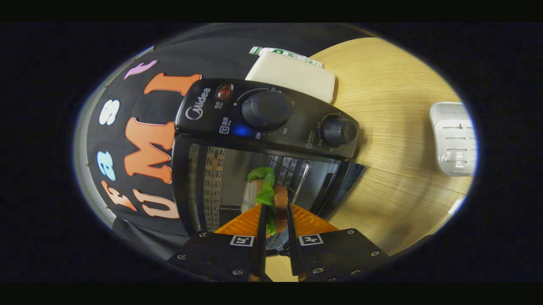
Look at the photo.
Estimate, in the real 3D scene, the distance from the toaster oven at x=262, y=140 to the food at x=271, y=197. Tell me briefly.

72 mm or so.

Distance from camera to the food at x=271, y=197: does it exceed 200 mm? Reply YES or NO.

NO

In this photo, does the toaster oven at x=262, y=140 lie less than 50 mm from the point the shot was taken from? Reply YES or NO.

NO

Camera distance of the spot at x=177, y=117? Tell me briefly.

About 87 mm from the camera.

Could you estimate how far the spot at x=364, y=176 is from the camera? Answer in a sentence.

The camera is 140 mm from the spot at x=364, y=176.

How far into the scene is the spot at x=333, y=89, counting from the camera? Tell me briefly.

202 mm, roughly.

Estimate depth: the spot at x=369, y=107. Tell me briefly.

Roughly 140 mm.

